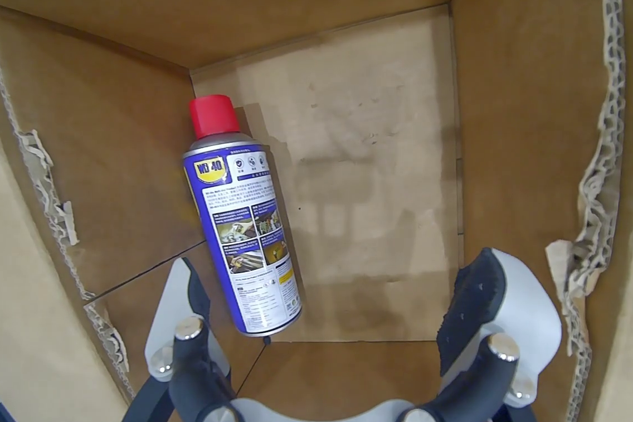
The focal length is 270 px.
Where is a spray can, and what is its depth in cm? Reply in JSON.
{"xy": [226, 166], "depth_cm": 18.8}
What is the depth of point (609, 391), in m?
0.084
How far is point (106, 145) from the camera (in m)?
0.151
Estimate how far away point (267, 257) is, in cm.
21.3
